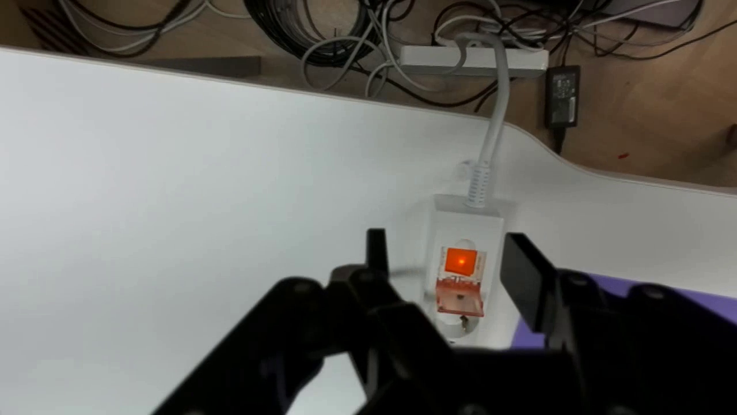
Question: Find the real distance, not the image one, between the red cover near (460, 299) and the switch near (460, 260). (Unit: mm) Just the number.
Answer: 29

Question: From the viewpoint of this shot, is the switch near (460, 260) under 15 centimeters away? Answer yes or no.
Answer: No.

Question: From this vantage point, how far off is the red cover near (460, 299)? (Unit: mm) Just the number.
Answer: 315

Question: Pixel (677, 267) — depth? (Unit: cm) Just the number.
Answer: 34.0

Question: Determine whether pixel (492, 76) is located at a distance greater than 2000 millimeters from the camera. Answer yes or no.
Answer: No.

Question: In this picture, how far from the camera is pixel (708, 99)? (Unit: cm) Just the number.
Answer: 102.3

